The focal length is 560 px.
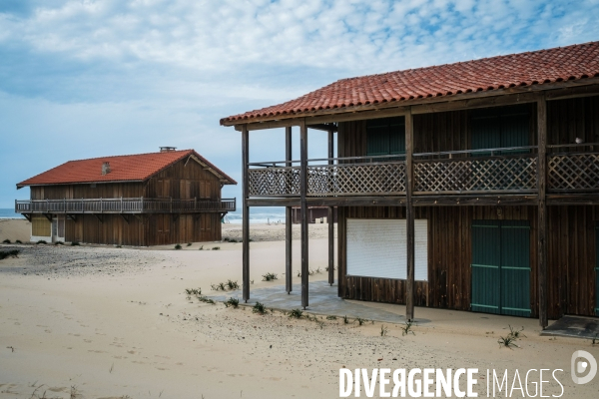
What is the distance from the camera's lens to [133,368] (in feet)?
30.3

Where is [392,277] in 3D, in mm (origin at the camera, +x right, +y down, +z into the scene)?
(2566, 2155, 15492)

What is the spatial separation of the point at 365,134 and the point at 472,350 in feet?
24.1

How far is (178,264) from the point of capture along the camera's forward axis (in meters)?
25.3

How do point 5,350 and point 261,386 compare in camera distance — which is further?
point 5,350

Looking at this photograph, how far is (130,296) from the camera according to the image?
17.0 metres

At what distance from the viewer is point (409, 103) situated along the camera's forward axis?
1278 centimetres

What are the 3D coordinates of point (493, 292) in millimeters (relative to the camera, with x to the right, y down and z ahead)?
(4811, 2313, 13961)

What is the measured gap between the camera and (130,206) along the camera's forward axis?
36625 millimetres

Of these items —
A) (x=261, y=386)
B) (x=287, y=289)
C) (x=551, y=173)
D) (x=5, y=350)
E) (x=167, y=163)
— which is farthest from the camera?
(x=167, y=163)

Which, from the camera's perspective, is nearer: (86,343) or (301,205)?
(86,343)

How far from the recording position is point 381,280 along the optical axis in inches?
617

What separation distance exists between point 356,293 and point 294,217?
49.7 metres

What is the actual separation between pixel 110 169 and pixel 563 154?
3519 cm

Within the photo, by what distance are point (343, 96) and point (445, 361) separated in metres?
7.99

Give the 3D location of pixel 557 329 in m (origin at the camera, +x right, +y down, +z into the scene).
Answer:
(5.23, 2.64, 11.42)

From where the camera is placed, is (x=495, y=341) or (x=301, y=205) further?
(x=301, y=205)

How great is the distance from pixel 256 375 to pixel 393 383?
2.14 meters

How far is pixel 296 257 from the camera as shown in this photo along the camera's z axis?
29.8 metres

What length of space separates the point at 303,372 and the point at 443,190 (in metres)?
5.86

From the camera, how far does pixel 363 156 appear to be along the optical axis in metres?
15.6

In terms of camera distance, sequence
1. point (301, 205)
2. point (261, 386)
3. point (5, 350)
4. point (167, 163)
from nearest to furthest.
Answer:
point (261, 386) < point (5, 350) < point (301, 205) < point (167, 163)

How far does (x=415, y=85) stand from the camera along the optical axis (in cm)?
1439
